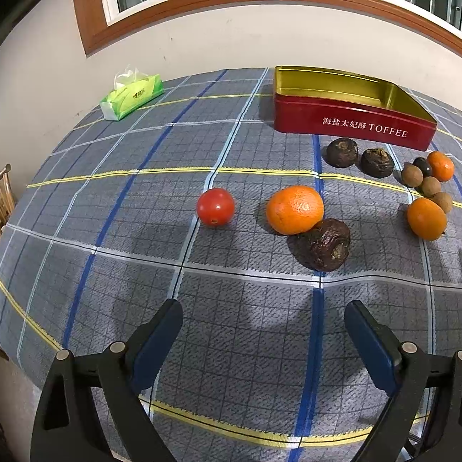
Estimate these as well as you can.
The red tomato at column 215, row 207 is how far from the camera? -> 15.8 cm
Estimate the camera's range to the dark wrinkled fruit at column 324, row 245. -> 13.3 cm
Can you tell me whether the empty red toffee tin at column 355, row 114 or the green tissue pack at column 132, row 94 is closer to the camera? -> The empty red toffee tin
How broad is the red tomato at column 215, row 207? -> 3.0 cm
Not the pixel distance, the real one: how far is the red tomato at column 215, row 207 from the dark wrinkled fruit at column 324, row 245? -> 8.3 cm
